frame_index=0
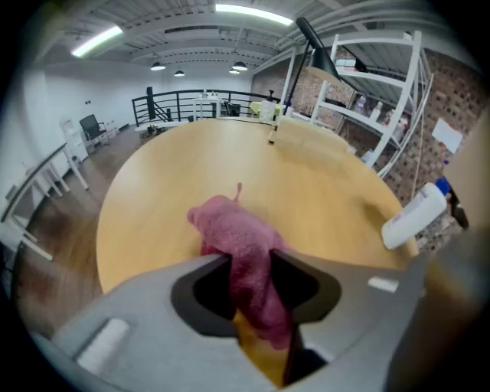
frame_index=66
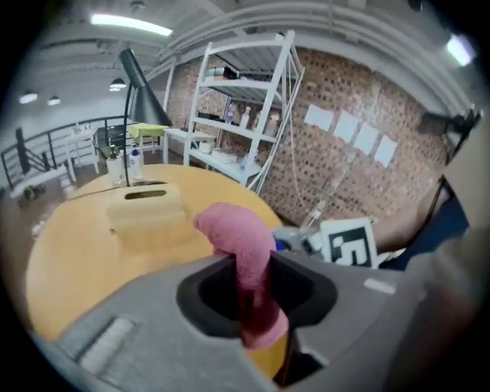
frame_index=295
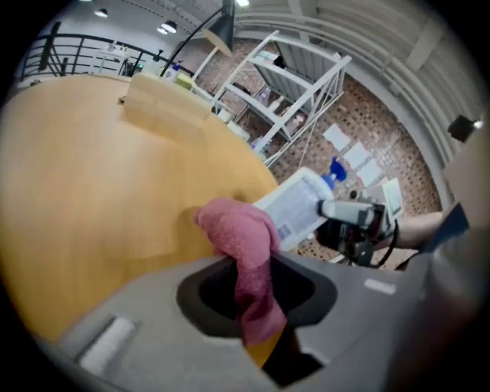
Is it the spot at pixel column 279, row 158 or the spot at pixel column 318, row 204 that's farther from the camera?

The spot at pixel column 279, row 158 is the farther one.

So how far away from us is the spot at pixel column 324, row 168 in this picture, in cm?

About 125.6 centimetres from the camera.

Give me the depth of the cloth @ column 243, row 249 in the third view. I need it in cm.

The cloth @ column 243, row 249 in the third view sits about 9.3 centimetres away.

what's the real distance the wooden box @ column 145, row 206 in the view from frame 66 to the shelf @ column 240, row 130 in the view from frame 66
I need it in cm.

Close to 92.1 centimetres.

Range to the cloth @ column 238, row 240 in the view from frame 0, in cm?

I'd estimate 8.5 centimetres.

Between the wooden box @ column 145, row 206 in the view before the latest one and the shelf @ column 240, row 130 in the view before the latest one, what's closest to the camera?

The wooden box.

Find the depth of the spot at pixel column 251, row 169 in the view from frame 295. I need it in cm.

It's roughly 42.4 centimetres from the lens.

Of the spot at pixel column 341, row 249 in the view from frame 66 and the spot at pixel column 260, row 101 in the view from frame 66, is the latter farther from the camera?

yes

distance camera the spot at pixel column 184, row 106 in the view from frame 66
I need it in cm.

About 191.6 centimetres.

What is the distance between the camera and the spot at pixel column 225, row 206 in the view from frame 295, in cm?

I'd say 11.7 centimetres.

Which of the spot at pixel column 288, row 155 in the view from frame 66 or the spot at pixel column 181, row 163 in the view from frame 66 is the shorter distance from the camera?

The spot at pixel column 288, row 155 in the view from frame 66 is closer.

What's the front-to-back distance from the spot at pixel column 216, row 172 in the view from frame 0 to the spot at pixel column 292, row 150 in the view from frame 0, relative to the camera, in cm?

The spot at pixel column 292, row 150 in the view from frame 0 sits 12.9 centimetres further back.

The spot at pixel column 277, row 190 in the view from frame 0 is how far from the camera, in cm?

Roughly 19.0 centimetres from the viewpoint.

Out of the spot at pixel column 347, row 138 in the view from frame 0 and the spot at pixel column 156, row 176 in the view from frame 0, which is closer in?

The spot at pixel column 156, row 176 in the view from frame 0 is closer.

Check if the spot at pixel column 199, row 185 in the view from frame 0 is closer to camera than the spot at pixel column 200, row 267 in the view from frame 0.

no

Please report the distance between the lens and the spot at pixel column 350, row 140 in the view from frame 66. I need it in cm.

96.4 centimetres.

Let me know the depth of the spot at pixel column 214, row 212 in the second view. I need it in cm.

Around 11.6 centimetres.

